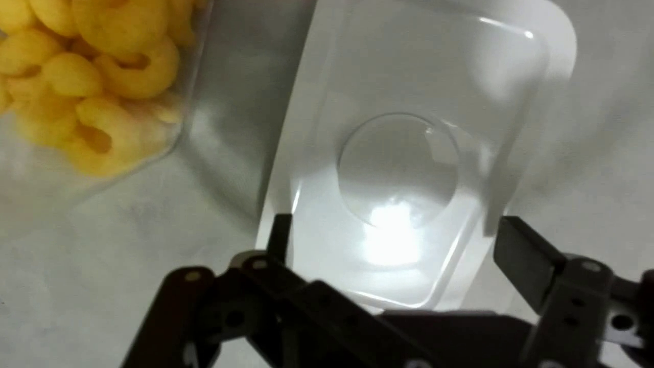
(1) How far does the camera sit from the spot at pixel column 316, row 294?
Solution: 9.3 cm
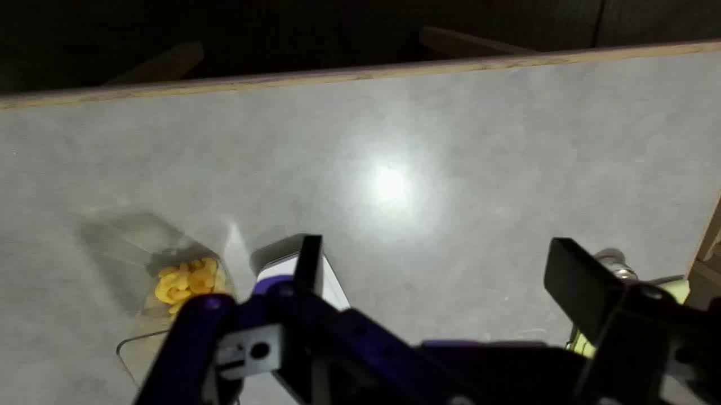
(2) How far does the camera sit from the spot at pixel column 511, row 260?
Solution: 68.3 cm
